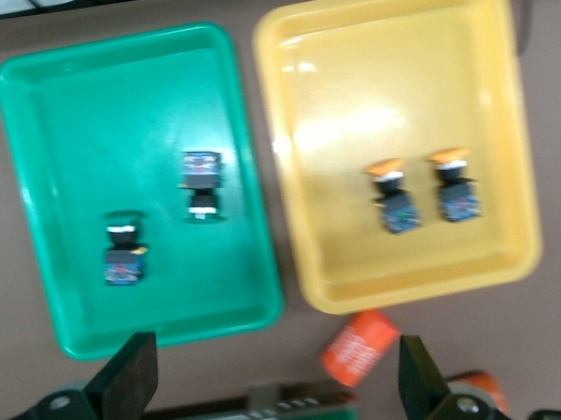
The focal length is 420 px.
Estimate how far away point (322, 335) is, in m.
0.484
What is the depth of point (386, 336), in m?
0.454
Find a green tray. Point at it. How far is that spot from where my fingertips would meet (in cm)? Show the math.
Where the fingertips would meet: pixel (282, 345), depth ≈ 16.4 cm
Green tray: pixel (51, 151), depth ≈ 46.2 cm
Forward = object depth − fingertip depth = 46.2 − 16.4 = 29.8 cm
Right of the fingertips ≈ -27.9 cm
Down from the fingertips ≈ -10.9 cm
Distance = √(forward² + right² + down²) = √(29.8² + (-27.9)² + (-10.9)²) = 42.3 cm
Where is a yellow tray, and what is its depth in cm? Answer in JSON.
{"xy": [499, 65], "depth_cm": 44.2}
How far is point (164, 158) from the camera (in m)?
0.465
